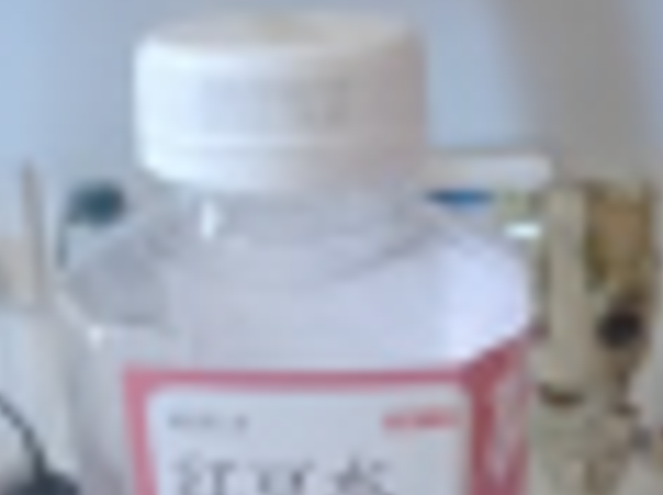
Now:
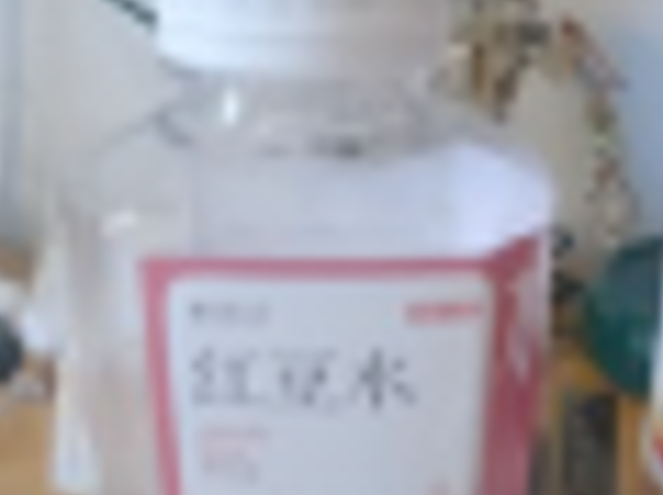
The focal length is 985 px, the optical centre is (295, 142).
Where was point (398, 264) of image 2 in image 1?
moved
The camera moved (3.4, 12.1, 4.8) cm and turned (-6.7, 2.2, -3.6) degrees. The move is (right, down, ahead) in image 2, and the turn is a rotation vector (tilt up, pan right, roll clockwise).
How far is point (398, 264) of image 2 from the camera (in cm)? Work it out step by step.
In image 1: it moved, so can't triangulate
Depth by eye: about 11.5 cm
